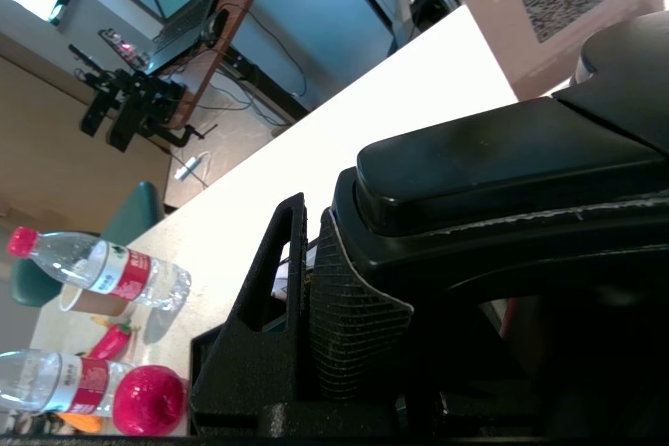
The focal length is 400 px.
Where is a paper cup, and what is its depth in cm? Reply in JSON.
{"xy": [78, 299], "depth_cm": 58.9}
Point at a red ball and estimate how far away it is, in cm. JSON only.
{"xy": [150, 391], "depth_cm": 42.7}
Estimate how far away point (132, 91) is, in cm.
97.0
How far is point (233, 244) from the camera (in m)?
0.514
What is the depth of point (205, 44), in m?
1.020
